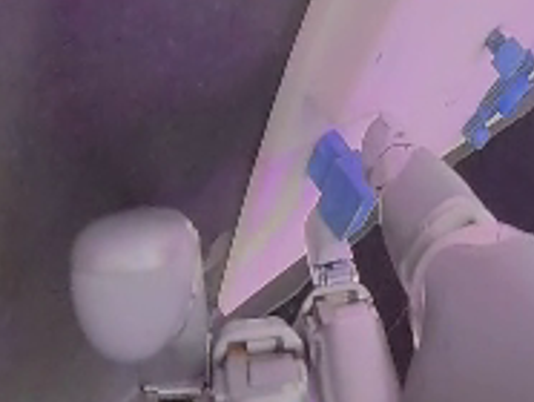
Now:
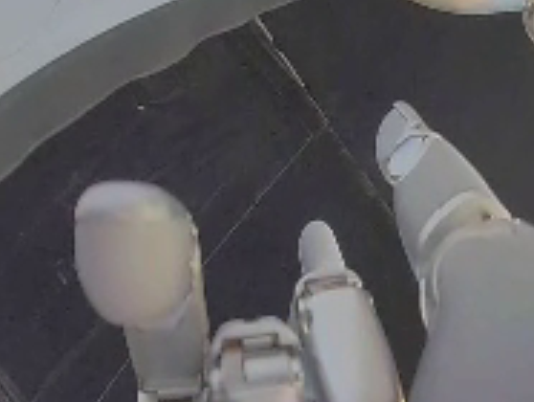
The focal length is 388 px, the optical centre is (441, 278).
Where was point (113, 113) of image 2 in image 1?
hidden
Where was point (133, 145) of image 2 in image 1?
hidden
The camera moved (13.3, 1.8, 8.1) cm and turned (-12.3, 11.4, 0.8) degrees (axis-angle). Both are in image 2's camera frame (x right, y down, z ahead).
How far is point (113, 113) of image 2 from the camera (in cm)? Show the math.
Same point in image 1: hidden, so can't triangulate
Estimated depth ≈ 51.8 cm
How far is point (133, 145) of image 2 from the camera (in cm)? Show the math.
Same point in image 1: hidden, so can't triangulate
Estimated depth ≈ 56.2 cm
